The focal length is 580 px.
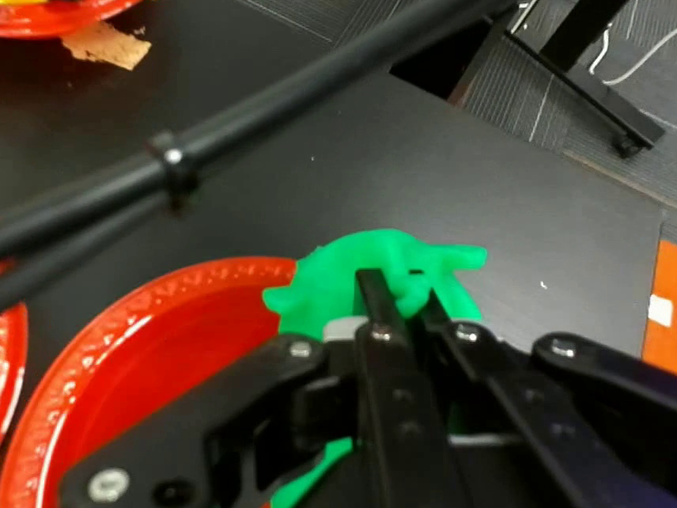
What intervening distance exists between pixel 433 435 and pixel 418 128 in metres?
0.28

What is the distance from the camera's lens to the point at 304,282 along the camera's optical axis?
187 mm

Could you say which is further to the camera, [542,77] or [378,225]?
[542,77]

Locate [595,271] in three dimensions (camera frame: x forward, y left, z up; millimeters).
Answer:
(336, -141, -10)

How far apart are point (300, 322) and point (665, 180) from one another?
59.92 inches

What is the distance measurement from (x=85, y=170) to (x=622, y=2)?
4.233 feet

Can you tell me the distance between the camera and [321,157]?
0.32 m

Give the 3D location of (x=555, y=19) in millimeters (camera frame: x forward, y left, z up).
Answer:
(1595, -572, 624)

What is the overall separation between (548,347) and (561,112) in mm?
1492

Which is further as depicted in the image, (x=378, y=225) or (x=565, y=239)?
(x=565, y=239)

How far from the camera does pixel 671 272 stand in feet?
4.41

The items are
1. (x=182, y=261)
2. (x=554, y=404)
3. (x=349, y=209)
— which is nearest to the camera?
(x=554, y=404)

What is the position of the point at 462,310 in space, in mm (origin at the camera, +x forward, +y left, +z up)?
(156, -32, -15)

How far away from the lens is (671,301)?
4.303 feet

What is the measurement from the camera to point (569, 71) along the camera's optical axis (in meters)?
1.45

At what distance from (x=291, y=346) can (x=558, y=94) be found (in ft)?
5.09

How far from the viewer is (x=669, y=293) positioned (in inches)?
51.90

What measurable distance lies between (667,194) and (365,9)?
2.810 feet

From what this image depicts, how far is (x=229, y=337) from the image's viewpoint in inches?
9.68

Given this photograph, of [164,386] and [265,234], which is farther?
[265,234]

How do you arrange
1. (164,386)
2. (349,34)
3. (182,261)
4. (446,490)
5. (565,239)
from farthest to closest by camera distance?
(349,34) → (565,239) → (182,261) → (164,386) → (446,490)

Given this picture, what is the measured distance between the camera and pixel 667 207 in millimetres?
1431

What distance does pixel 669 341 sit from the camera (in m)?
1.27
